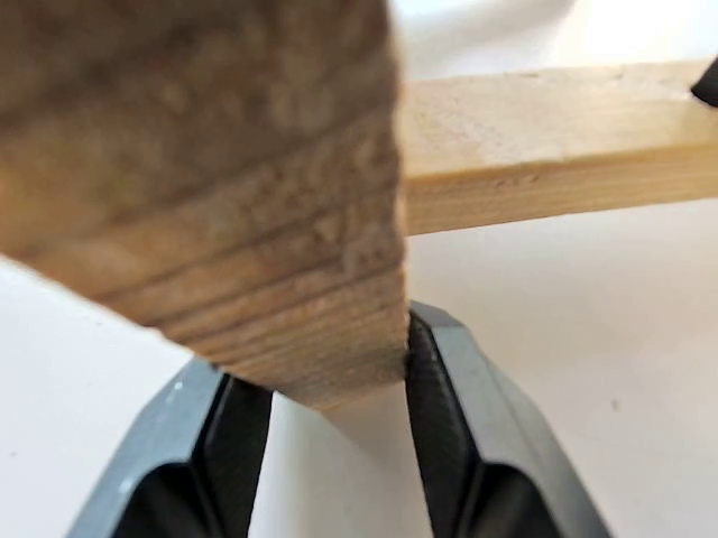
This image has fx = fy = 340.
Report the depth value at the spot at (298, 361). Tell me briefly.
The spot at (298, 361) lies at roughly 64 millimeters from the camera.

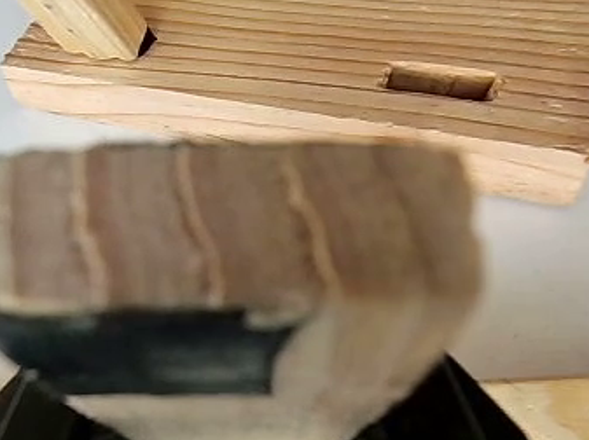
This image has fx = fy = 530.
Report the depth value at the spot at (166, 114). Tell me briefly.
The spot at (166, 114) lies at roughly 209 millimeters from the camera.

